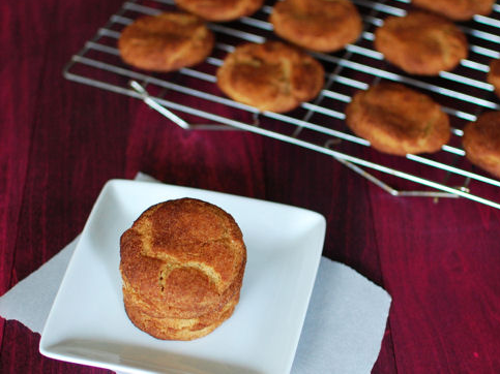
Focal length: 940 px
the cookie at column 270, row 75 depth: 68.9 cm
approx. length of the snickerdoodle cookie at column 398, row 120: 7.5 cm
